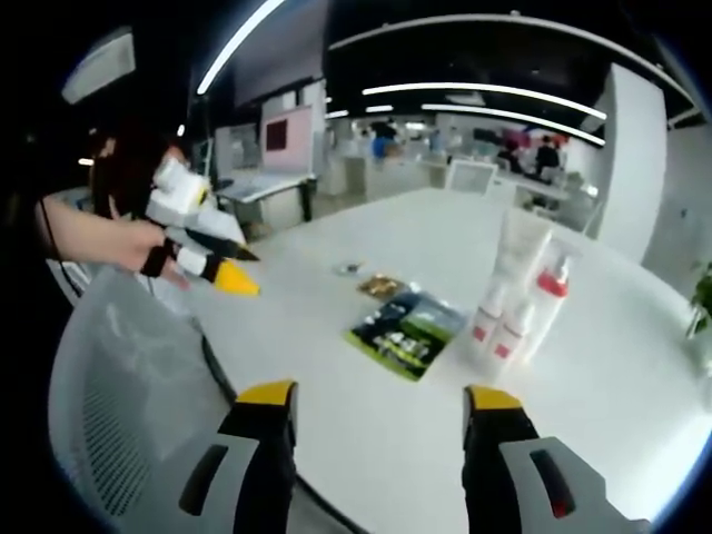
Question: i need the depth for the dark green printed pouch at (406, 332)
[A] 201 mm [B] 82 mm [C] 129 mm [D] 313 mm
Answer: [D] 313 mm

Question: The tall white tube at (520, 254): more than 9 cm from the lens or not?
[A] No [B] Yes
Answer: [B] Yes

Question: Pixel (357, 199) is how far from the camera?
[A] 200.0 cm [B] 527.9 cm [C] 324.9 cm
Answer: [C] 324.9 cm

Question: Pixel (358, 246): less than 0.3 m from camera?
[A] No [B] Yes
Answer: [A] No

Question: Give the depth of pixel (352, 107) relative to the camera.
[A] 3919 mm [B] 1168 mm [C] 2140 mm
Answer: [A] 3919 mm

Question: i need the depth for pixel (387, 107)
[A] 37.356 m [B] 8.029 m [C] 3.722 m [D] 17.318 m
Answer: [C] 3.722 m

